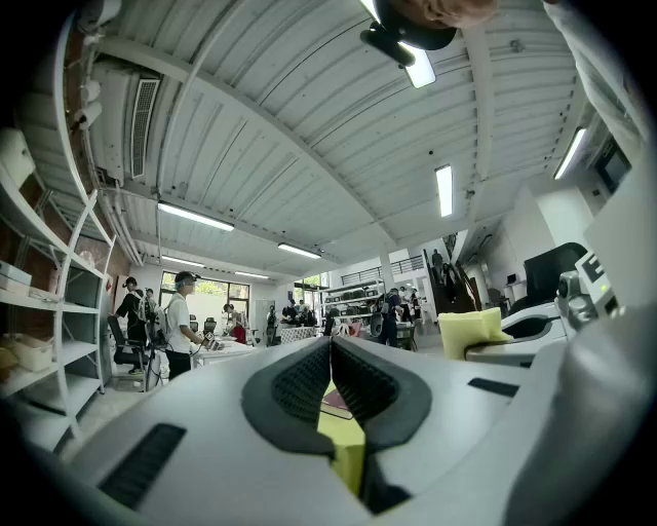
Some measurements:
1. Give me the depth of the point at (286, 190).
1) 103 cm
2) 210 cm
2) 210 cm
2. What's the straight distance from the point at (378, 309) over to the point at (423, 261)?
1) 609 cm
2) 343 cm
2) 343 cm
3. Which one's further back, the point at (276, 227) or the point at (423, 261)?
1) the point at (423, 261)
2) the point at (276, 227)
1) the point at (423, 261)
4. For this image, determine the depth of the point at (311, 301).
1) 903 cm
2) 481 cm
2) 481 cm
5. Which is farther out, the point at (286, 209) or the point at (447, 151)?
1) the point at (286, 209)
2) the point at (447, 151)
1) the point at (286, 209)
